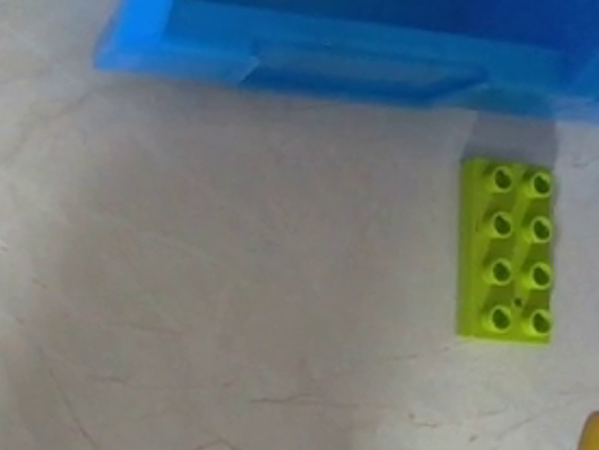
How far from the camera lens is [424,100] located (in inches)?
11.13

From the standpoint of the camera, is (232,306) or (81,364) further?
(232,306)

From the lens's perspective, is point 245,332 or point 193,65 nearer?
point 193,65

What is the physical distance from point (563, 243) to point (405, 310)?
7.1 centimetres

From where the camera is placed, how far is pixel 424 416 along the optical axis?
0.307 meters

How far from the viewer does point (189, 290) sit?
27.5 centimetres

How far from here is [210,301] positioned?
10.96 inches

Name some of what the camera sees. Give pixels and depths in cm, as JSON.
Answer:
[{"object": "green lego", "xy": [507, 245], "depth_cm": 31.5}]

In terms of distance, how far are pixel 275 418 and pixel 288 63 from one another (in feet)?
0.379

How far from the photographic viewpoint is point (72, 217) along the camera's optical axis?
0.262 meters

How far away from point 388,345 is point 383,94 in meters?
0.086

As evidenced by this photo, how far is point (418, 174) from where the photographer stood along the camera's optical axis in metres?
0.314

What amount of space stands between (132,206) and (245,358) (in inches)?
2.41

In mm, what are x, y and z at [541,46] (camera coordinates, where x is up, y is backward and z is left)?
(58, -283, -76)

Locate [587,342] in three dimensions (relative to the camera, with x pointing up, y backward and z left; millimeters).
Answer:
(-42, -337, -103)

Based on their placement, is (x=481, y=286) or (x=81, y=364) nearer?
(x=81, y=364)

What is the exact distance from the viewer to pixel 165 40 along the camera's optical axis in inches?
8.67

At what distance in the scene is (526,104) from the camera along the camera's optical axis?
29.8 cm
